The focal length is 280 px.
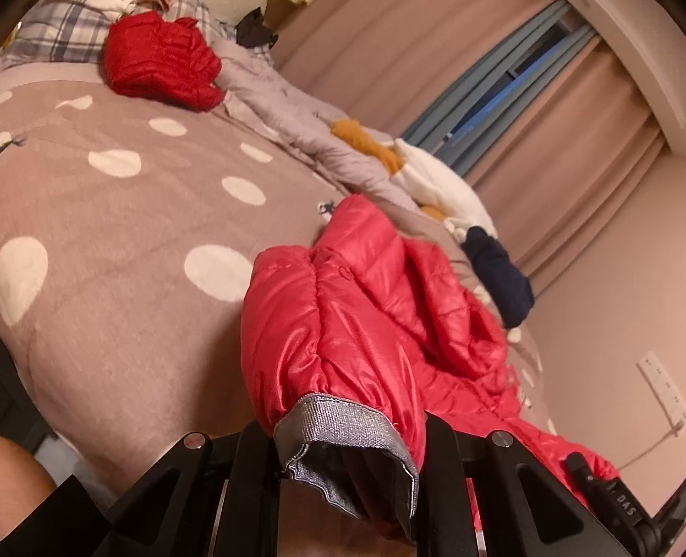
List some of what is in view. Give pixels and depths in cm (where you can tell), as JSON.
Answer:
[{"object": "polka-dot bed cover", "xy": [117, 233], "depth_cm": 17.3}, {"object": "bright red puffer jacket", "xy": [370, 307]}, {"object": "folded darker red jacket", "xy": [159, 59]}, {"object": "grey quilt", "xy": [300, 128], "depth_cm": 69.3}, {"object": "navy garment", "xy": [498, 270], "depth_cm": 73.3}]

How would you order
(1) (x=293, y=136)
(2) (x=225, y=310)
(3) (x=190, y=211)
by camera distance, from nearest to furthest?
1. (2) (x=225, y=310)
2. (3) (x=190, y=211)
3. (1) (x=293, y=136)

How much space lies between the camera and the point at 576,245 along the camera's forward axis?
1279mm

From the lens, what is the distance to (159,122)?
1.081ft

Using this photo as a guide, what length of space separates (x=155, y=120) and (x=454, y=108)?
138.1cm

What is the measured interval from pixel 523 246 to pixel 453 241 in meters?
1.02

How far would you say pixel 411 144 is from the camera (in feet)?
4.34

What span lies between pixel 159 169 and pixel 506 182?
60.39 inches

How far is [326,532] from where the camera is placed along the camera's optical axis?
126 millimetres

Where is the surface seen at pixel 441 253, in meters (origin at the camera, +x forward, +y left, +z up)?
(0.367, -0.134, 0.035)

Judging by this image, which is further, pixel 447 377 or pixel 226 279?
pixel 447 377

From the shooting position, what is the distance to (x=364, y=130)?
941 millimetres

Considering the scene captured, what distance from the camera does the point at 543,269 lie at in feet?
4.61

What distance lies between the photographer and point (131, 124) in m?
0.28

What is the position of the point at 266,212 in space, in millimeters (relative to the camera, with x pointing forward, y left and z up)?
(356, 100, 87)

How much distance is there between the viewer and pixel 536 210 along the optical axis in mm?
1282

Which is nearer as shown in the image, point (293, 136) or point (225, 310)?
point (225, 310)

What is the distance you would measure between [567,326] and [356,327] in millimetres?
1606
